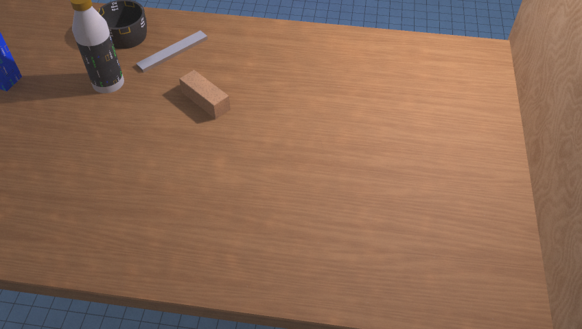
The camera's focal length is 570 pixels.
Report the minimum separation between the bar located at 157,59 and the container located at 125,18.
4.7 cm

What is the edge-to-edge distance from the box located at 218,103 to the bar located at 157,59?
8.5 cm

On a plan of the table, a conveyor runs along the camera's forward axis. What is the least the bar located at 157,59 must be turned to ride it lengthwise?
48°

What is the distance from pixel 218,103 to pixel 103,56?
20.3 cm

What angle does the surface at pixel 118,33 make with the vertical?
2°

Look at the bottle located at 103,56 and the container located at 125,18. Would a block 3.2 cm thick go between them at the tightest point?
yes

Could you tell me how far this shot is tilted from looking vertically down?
39°

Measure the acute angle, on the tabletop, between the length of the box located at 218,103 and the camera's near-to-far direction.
45°

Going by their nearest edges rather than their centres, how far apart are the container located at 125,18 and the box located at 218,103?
15.3 cm

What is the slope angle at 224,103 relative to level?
89°

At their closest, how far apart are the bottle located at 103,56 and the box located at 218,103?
10.8 cm

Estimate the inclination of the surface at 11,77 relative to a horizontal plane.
90°

